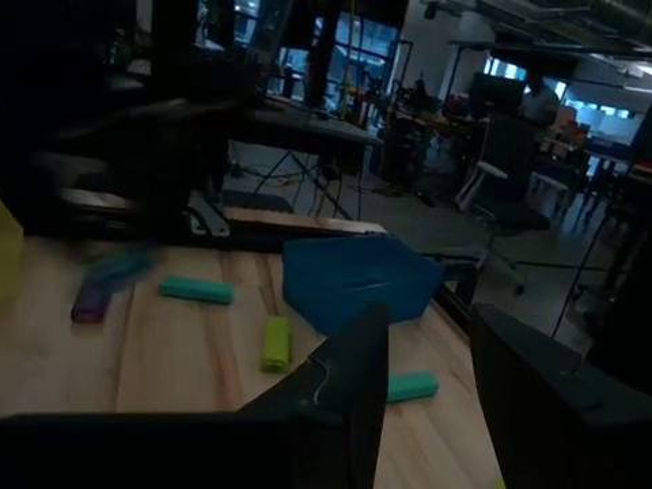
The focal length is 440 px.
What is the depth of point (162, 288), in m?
0.478
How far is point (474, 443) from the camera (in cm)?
39.7
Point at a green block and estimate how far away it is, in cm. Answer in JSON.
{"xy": [178, 287], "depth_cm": 48.2}
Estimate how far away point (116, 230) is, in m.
0.553
